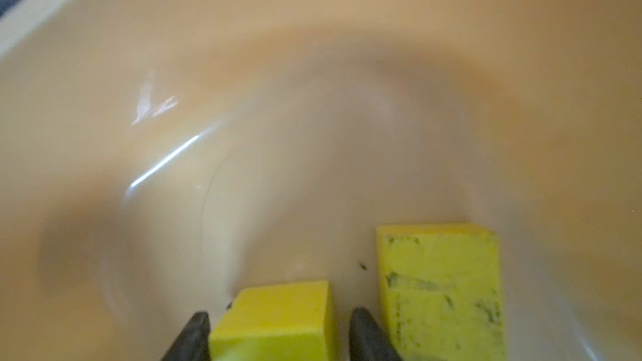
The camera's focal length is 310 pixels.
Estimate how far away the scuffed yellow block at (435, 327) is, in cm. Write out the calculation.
Actual size: about 3.0 cm
Edge pixels: (387, 332), (504, 322)
Apparent size = sqrt((504 - 387)^2 + (332 - 322)^2) = 117 px
Depth = focal length * actual size / apparent size = 310 * 3.0 / 117 = 7.9 cm
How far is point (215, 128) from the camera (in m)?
0.111
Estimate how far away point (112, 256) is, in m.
0.116
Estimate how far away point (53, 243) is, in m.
0.099
